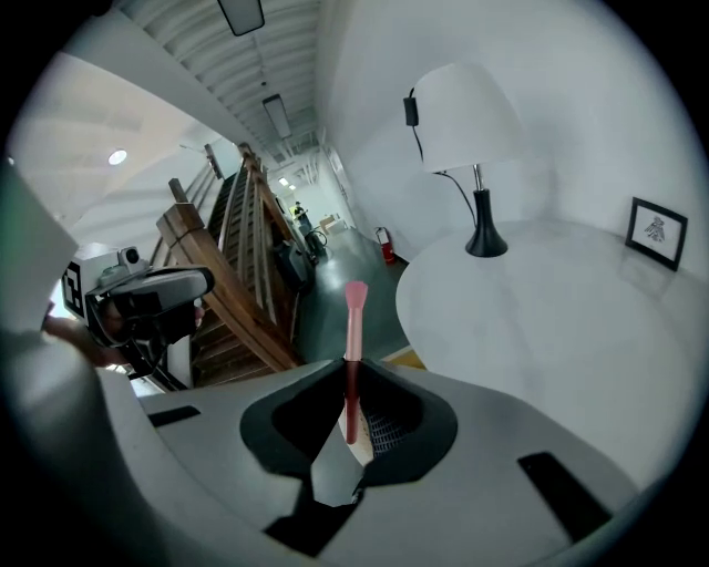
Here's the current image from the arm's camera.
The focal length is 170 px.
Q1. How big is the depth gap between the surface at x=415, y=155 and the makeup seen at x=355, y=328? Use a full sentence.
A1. The camera's distance to the surface at x=415, y=155 is greater than its distance to the makeup seen at x=355, y=328 by 0.66 metres.

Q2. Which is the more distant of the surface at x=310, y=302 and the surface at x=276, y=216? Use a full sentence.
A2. As for the surface at x=310, y=302 and the surface at x=276, y=216, the farther away is the surface at x=276, y=216.

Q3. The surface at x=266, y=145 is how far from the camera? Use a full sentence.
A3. Looking through the camera, the surface at x=266, y=145 is about 2.53 metres away.

